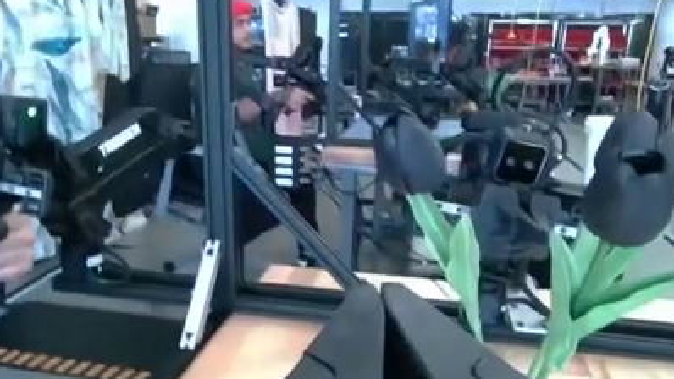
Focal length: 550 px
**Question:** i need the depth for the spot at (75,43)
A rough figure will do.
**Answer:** About 291 centimeters.

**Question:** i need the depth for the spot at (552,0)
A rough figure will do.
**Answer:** About 461 centimeters.

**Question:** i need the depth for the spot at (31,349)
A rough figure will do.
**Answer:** About 209 centimeters.

